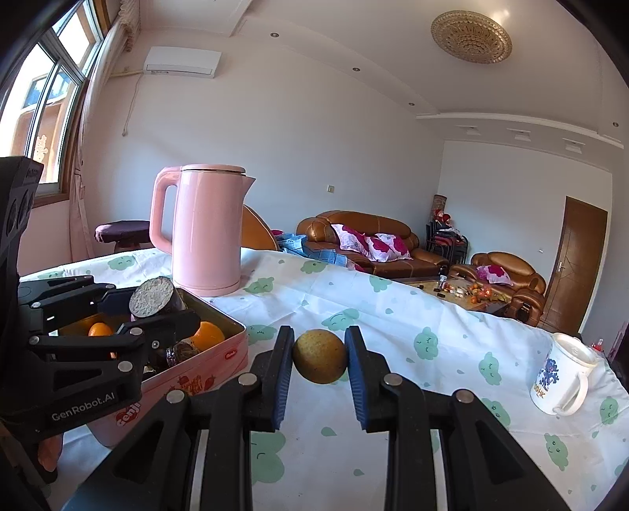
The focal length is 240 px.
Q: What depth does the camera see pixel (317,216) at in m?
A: Pixel (317,216) sits about 2.91 metres away.
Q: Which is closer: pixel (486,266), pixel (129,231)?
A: I'd say pixel (129,231).
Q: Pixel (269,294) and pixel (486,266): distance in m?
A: roughly 3.47 metres
